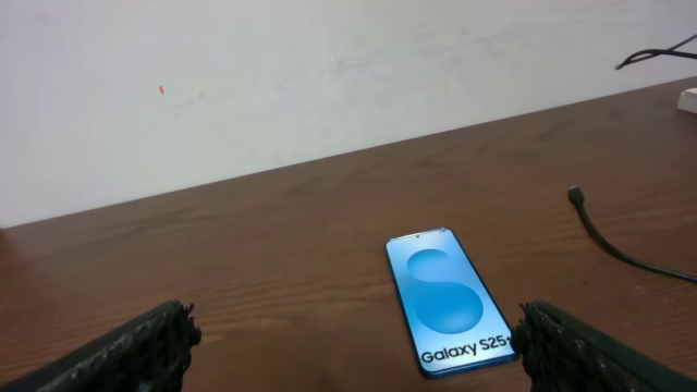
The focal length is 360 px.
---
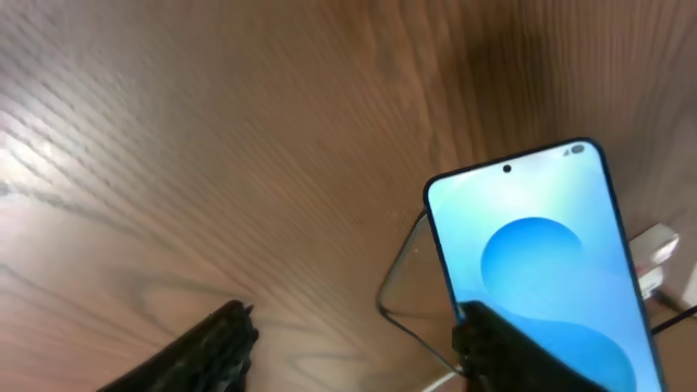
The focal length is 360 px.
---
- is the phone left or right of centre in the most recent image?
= right
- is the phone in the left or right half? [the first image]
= right
